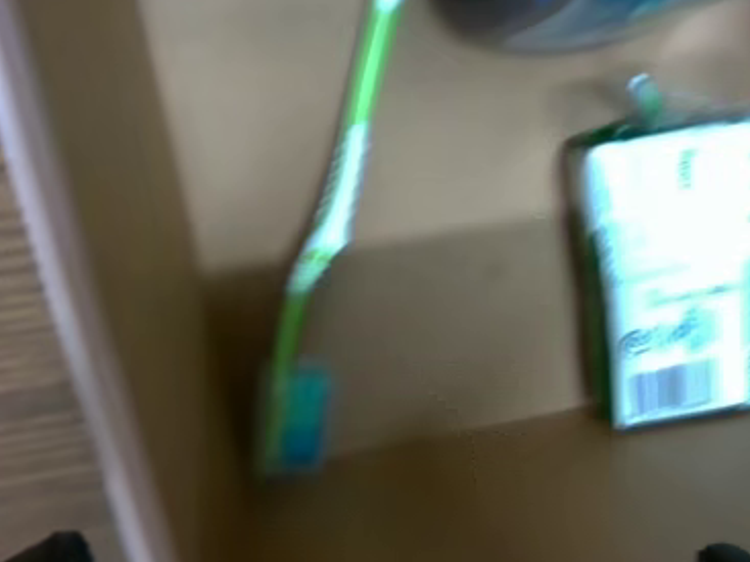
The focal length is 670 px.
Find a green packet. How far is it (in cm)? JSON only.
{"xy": [679, 189], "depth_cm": 18.8}
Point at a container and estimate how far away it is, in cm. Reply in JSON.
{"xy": [493, 534], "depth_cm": 17.1}
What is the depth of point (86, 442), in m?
0.214
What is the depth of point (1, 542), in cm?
22.0
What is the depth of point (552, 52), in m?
0.196
